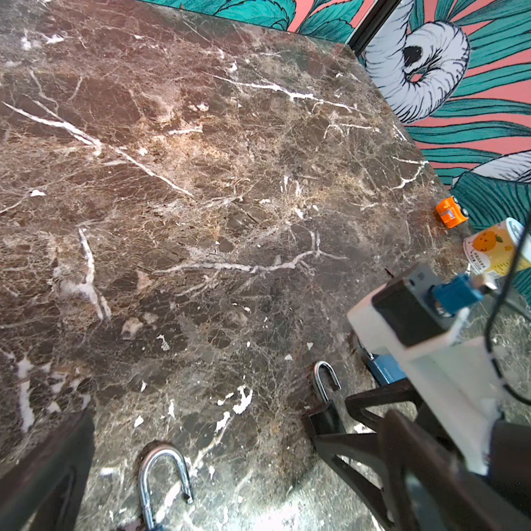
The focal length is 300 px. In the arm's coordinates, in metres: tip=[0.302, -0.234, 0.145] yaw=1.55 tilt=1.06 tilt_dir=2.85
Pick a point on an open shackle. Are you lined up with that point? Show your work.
Open shackle: pixel (164, 478)
Where the gripper would land, going straight down: (145, 437)
Error right in the picture: about 0.014 m
Error up in the picture: about -0.022 m
Picture right, in the arm's axes = (cos(yaw), sin(yaw)) = (cos(1.55), sin(1.55)) = (0.021, 1.000)
Picture up, in the arm's axes = (-sin(yaw), cos(yaw)) = (-1.000, 0.021)
Move = error right * picture right + error up * picture up = 0.014 * (0.021, 1.000) + (-0.022) * (-1.000, 0.021) = (0.022, 0.014) m
New position = tip + move = (0.302, -0.234) + (0.022, 0.014) = (0.324, -0.220) m
Length of the move = sqrt(0.022^2 + 0.014^2) = 0.026 m
Lined up (within 0.02 m)? 0.026 >= 0.02, so no
